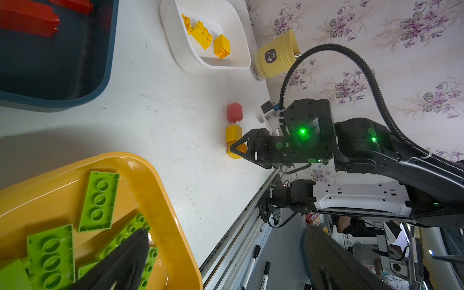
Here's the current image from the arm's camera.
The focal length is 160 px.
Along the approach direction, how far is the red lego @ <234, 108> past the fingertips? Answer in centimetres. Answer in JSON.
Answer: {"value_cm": 37.5}
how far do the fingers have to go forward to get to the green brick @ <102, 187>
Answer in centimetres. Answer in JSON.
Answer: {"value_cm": 10.1}
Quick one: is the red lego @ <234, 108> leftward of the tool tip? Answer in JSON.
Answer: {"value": false}
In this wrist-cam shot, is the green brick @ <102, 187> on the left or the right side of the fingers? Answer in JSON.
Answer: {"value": "left"}
